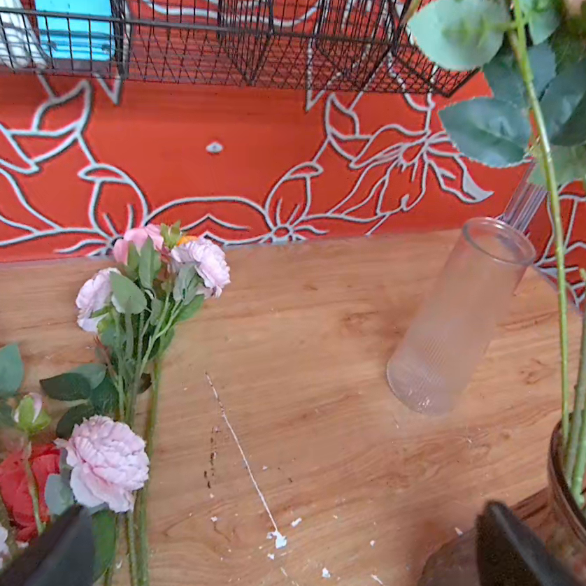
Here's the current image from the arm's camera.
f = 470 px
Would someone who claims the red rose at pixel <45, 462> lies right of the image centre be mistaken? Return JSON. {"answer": "yes"}
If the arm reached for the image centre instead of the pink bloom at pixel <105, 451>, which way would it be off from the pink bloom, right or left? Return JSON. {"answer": "right"}
